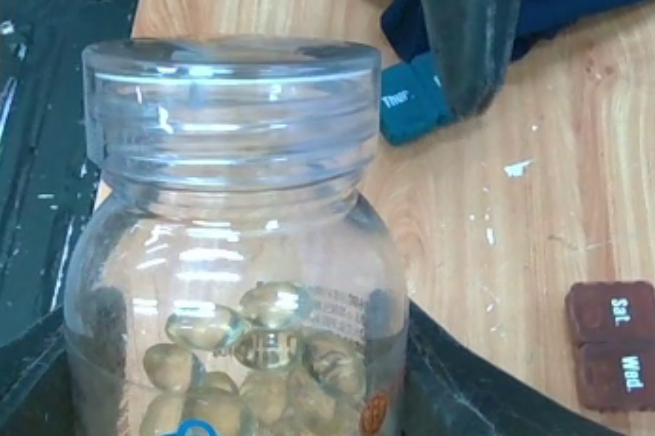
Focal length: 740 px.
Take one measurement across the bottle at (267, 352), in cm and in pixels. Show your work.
True size: about 4.4 cm
Opposite edges: (70, 352), (403, 352)
Size in pixels = 403 - 70 = 333 px
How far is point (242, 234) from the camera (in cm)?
8.6
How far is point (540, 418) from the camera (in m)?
0.082
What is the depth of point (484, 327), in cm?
35.8
